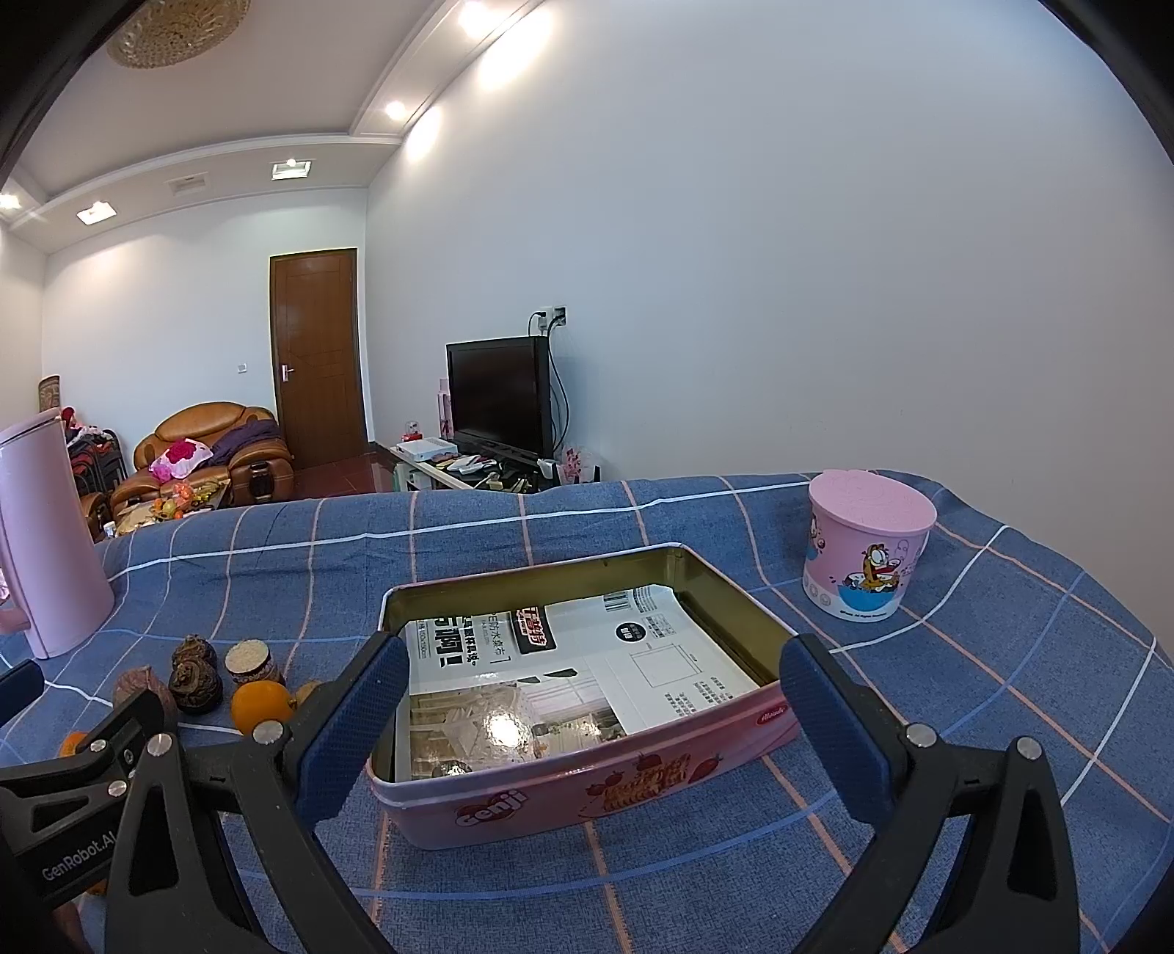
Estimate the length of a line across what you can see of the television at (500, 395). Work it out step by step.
Real size ≈ 47.1 cm
Endpoints: (497, 339), (504, 456)
Size in the image = √((504 − 497)² + (456 − 339)²) = 117 px
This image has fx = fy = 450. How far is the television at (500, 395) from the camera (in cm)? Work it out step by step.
Depth = focal length × real size ÷ size in the image = 450 × 47.1 ÷ 117 = 181.2 cm
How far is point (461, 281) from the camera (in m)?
2.110
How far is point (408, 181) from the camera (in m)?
2.475
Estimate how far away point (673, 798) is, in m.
0.167
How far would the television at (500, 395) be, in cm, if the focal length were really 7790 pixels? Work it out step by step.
Depth = focal length × real size ÷ size in the image = 7790 × 47.1 ÷ 117 = 3136.0 cm
